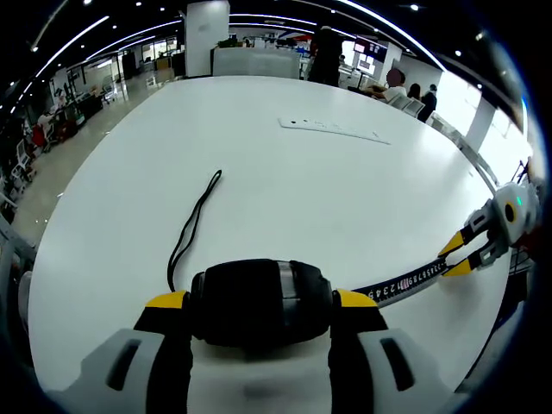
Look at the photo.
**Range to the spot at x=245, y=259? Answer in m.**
The depth is 0.161 m.

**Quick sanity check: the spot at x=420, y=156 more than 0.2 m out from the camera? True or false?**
True

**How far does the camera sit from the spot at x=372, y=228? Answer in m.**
Roughly 0.201 m.

